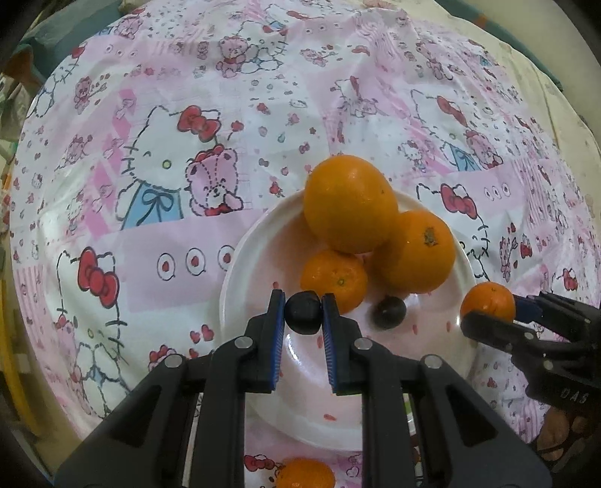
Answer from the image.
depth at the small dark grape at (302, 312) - 11.1 cm
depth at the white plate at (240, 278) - 14.1 cm
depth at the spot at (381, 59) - 25.1 cm
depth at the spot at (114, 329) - 11.1 cm
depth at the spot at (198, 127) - 17.7 cm
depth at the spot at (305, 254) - 16.5 cm
